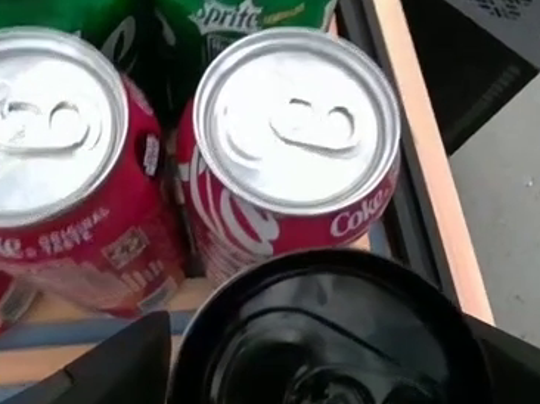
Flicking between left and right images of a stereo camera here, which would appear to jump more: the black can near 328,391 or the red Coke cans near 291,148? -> the black can
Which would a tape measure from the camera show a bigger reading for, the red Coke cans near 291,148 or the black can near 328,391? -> the red Coke cans
